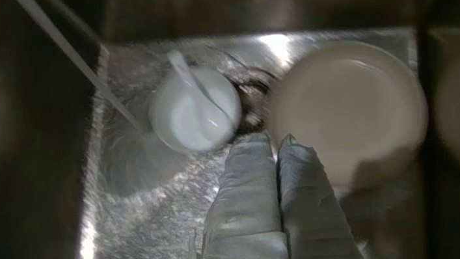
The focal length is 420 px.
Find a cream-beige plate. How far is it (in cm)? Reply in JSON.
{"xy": [347, 103], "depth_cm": 56.4}
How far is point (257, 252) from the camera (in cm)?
8.1
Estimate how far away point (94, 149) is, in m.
0.621
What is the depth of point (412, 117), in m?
0.527
